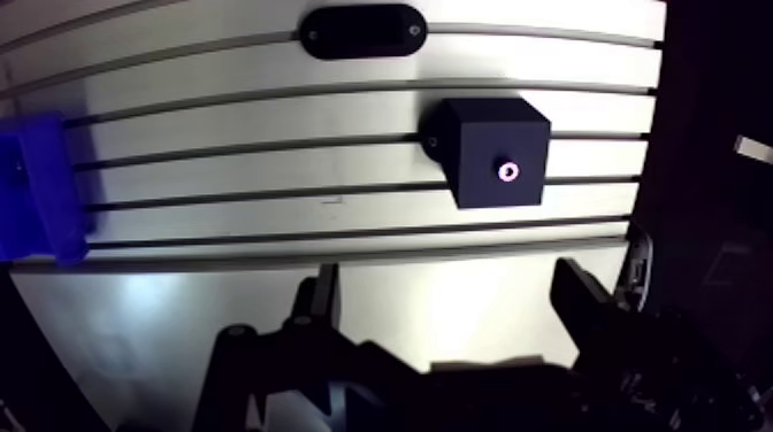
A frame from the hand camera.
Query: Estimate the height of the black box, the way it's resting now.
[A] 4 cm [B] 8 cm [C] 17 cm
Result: B
